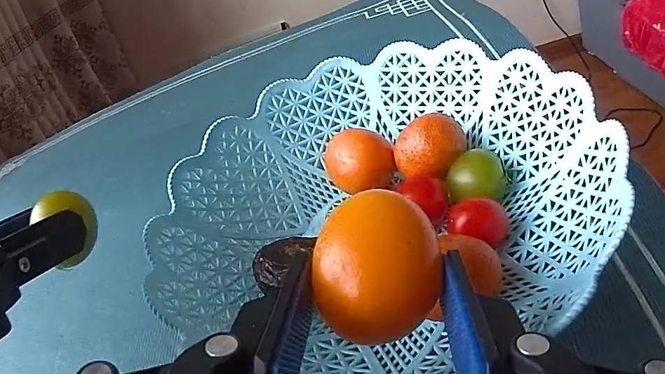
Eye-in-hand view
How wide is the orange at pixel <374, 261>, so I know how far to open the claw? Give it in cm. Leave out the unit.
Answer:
3.5
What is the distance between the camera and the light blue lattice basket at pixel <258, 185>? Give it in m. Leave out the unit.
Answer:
0.243
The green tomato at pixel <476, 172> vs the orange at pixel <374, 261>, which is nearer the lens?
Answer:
orange
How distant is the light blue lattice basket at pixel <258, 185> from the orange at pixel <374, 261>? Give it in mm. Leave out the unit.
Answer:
153
